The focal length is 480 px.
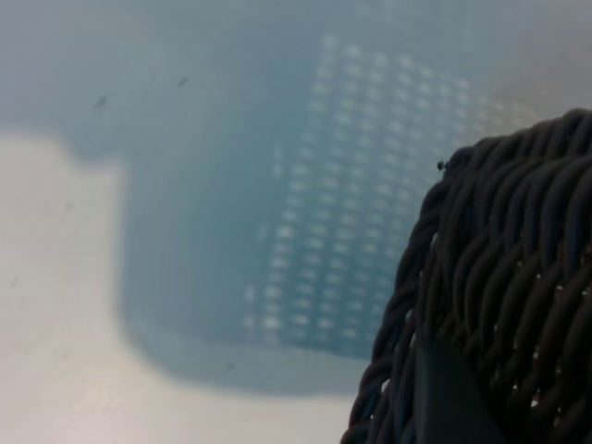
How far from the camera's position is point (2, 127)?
10.2 cm
